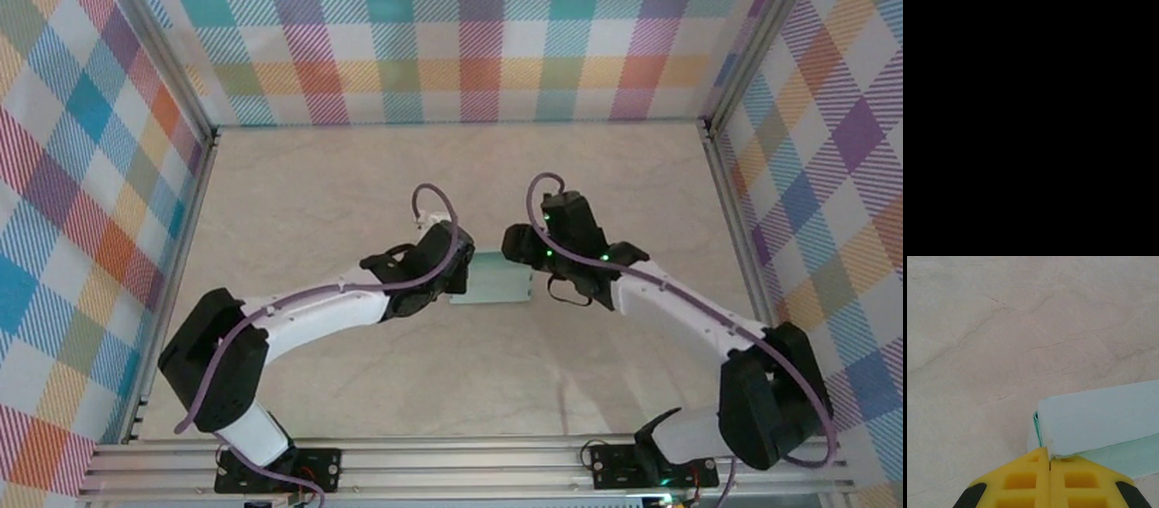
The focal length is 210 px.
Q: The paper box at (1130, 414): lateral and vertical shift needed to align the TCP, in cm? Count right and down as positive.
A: [3.8, -1.6]
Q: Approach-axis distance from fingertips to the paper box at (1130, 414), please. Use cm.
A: 1.2
